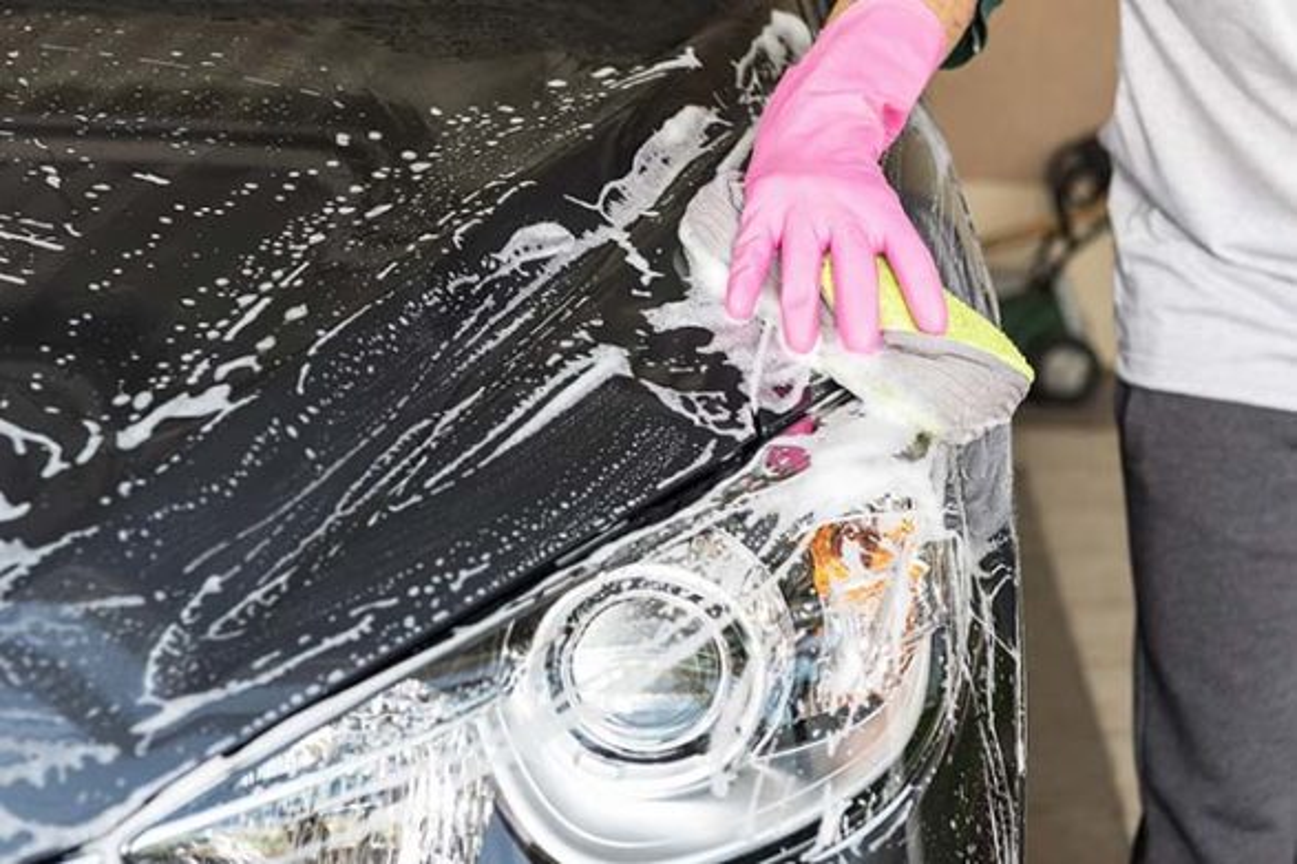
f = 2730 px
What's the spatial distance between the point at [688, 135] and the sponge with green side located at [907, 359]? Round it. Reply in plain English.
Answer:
Around 26 centimetres, point to point.
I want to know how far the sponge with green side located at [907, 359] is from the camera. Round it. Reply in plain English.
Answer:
It's roughly 157 centimetres from the lens.
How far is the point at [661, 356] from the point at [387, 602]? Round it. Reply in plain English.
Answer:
Estimated: 23 centimetres.
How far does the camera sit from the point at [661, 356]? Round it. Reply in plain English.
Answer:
Maybe 155 centimetres.
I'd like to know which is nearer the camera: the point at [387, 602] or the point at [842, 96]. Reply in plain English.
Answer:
The nearer one is the point at [387, 602].
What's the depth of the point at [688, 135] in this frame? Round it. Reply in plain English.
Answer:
I'd estimate 175 centimetres.
